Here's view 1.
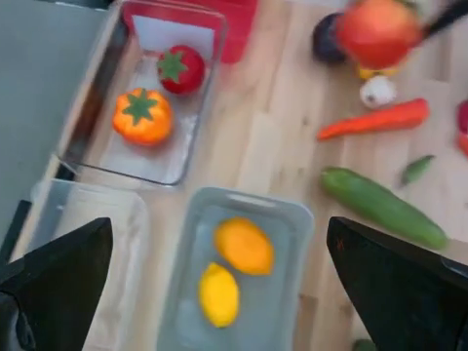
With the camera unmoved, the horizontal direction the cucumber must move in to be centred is left.
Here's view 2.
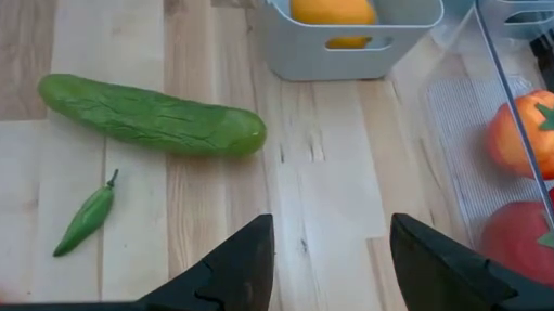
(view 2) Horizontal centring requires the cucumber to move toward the right.
